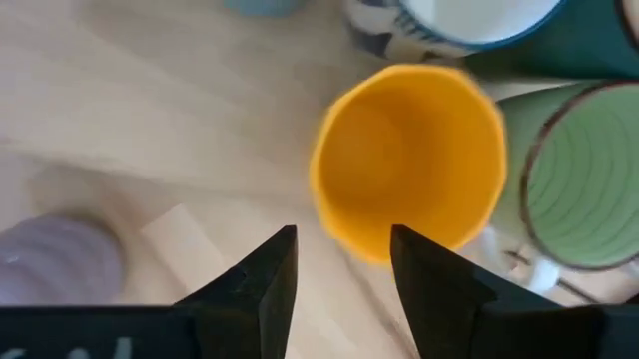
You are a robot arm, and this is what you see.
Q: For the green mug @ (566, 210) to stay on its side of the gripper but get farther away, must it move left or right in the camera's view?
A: right
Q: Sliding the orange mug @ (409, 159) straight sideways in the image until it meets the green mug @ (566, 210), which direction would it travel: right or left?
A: right
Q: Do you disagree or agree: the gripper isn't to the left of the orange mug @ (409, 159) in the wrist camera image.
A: disagree
